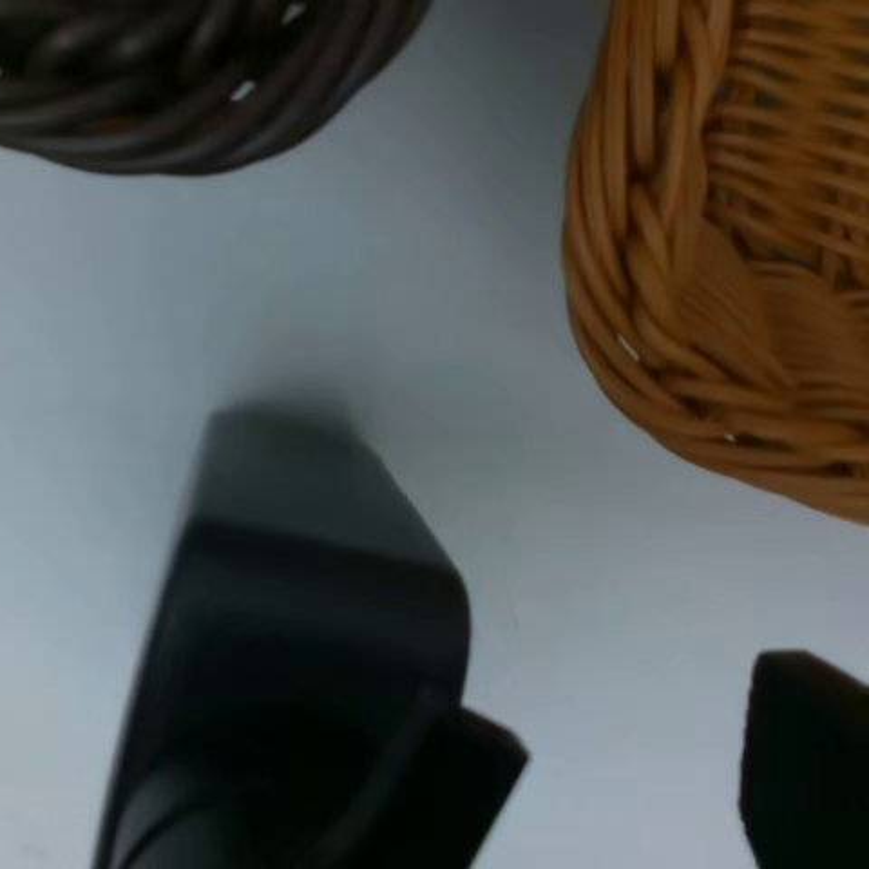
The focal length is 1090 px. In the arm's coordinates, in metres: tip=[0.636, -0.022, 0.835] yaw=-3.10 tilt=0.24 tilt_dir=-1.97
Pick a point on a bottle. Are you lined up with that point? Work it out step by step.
Bottle: at (290, 618)
Spot straight below the gripper: (330, 720)
Error right in the picture ~ -0.004 m
Error up in the picture ~ 0.011 m
Picture right, in the arm's axes = (cos(yaw), sin(yaw)) = (cos(-3.10), sin(-3.10)) = (-0.999, -0.042)
Picture up, in the arm's axes = (-sin(yaw), cos(yaw)) = (0.042, -0.999)
Move = error right * picture right + error up * picture up = -0.004 * (-0.999, -0.042) + 0.011 * (0.042, -0.999) = (0.004, -0.011) m
Goal = tip + move = (0.636, -0.022) + (0.004, -0.011) = (0.640, -0.033) m
Distance to move = sqrt(0.004**2 + (-0.011)**2) = 0.012 m
Lined up (within 0.02 m)? 0.012 < 0.02, so yes
